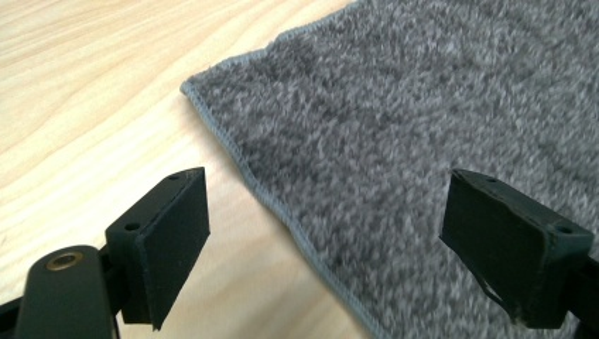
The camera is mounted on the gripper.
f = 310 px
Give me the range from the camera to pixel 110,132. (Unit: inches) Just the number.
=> 5.7
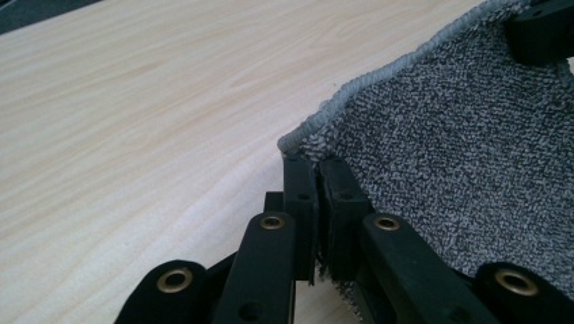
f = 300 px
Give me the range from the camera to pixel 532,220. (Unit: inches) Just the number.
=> 4.9
